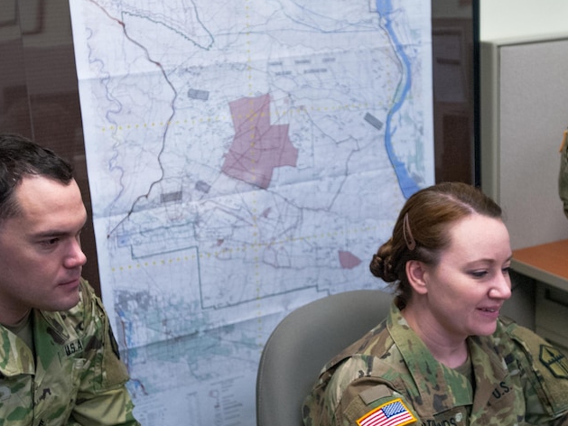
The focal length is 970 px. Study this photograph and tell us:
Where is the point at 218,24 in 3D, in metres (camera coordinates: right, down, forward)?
(-0.15, -0.42, 2.19)

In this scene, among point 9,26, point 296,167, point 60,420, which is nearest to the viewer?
point 60,420

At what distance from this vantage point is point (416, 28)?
2.46 m

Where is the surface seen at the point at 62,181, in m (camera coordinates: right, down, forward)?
(-0.34, -0.05, 1.50)

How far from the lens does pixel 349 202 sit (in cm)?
245

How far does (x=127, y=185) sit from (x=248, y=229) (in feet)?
1.09

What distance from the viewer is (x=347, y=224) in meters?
2.46

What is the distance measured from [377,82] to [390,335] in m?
1.01

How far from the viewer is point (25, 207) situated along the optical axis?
1.45m

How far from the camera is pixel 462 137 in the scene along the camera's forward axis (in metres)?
2.61

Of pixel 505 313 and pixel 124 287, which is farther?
pixel 505 313

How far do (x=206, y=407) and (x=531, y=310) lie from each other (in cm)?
102

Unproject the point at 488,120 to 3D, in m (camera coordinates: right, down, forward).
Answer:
(0.55, -0.25, 2.61)

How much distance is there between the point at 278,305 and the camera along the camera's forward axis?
2404 mm

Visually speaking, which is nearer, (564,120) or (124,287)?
(124,287)

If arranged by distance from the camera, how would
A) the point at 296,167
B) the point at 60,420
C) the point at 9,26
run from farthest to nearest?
1. the point at 296,167
2. the point at 9,26
3. the point at 60,420

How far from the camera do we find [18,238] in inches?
57.3

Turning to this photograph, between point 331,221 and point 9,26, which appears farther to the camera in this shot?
point 331,221

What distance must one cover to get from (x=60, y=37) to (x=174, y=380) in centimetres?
84

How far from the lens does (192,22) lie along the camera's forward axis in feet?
7.09

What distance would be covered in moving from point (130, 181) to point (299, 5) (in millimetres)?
579

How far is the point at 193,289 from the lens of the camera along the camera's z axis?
7.47 feet

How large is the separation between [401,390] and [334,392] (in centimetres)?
10
